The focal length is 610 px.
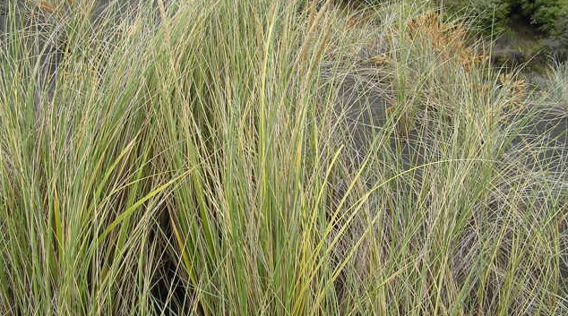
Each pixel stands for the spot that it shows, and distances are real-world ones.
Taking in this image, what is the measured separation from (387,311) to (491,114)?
1282mm

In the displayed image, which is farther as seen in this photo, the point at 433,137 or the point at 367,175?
the point at 433,137

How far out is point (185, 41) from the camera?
209cm

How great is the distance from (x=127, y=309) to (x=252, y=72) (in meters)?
0.90

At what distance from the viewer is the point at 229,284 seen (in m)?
1.46

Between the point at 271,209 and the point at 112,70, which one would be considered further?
the point at 112,70

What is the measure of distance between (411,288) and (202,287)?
1.74 ft

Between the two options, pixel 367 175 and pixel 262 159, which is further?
pixel 367 175

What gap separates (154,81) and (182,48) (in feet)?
0.50

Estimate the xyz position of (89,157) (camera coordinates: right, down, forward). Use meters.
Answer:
(-0.52, 0.00, 1.61)

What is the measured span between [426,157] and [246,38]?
808 mm

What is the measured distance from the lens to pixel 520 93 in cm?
288

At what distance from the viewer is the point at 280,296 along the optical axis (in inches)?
57.7

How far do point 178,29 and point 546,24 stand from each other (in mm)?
5236

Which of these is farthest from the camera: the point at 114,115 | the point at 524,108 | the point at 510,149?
the point at 524,108

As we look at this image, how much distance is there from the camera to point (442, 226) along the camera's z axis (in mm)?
1784

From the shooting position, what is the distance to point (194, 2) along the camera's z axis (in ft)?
7.78

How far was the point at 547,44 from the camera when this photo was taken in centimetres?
612

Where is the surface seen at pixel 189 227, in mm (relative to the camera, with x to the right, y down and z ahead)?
(-234, 173, 1511)

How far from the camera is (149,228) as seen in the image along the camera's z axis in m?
1.67

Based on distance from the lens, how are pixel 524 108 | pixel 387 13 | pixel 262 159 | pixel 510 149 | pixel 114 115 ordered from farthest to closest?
pixel 387 13
pixel 524 108
pixel 510 149
pixel 114 115
pixel 262 159

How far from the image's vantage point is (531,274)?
69.9 inches

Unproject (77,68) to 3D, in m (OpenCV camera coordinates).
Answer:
(-0.68, -0.30, 2.01)
